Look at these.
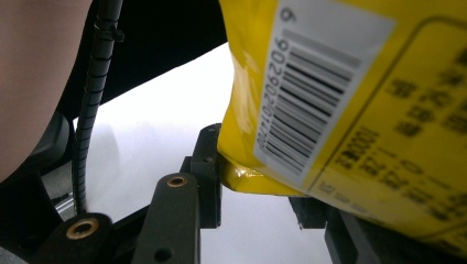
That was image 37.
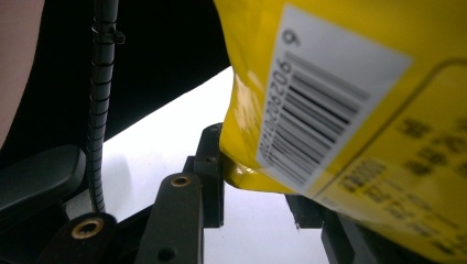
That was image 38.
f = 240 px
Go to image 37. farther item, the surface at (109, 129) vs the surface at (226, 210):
The surface at (109, 129).
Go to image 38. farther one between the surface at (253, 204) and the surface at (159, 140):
The surface at (159, 140).
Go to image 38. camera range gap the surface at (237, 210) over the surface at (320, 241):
4.6 cm.
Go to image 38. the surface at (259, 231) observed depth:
21.5 cm.
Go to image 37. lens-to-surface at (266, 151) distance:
6.9 cm.
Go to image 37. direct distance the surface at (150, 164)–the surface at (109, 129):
11.2 cm.
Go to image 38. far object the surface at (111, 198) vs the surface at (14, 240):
The surface at (111, 198).
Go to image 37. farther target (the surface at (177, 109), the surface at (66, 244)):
The surface at (177, 109).
